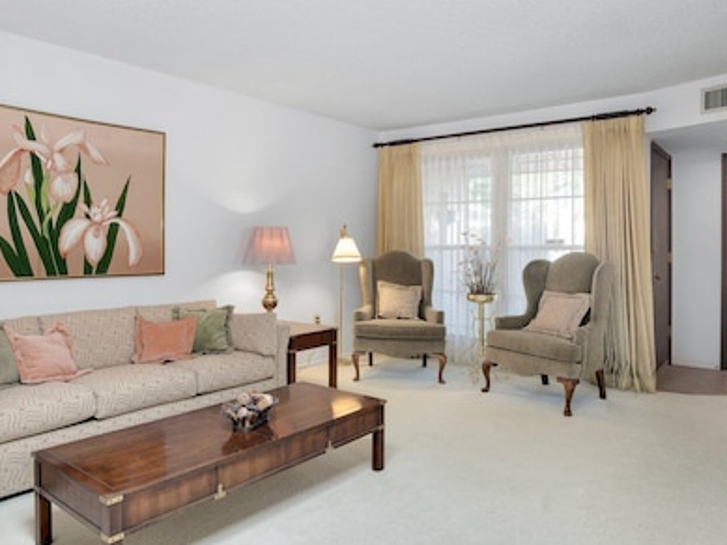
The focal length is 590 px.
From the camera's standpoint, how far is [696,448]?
3.60m

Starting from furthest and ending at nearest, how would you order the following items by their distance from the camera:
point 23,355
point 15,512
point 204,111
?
point 204,111 → point 23,355 → point 15,512

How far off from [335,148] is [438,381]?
8.38ft

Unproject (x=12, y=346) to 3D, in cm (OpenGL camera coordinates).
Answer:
(-192, -40, -311)

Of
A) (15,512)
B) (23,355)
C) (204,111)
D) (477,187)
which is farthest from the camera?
(477,187)

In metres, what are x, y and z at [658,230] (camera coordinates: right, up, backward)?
(2.86, 0.41, -5.84)

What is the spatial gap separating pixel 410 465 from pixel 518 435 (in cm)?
92

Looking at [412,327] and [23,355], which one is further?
[412,327]

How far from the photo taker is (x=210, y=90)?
15.3 ft

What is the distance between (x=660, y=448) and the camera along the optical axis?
3587 millimetres

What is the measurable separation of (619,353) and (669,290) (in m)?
1.68

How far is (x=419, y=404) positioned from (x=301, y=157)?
258 cm

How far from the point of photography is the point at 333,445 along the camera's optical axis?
2.82 meters

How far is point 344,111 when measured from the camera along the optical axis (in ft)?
18.2

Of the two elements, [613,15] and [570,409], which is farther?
[570,409]

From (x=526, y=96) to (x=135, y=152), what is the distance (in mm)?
3217

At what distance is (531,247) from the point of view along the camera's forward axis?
5599 mm

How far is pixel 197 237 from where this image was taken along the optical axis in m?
4.60

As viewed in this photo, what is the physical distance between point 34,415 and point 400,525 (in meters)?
1.79

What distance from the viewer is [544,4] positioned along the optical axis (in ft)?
10.3

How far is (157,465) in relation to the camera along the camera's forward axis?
218cm

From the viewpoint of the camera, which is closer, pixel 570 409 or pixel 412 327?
pixel 570 409

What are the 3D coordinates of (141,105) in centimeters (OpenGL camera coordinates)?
(-162, 121, -416)
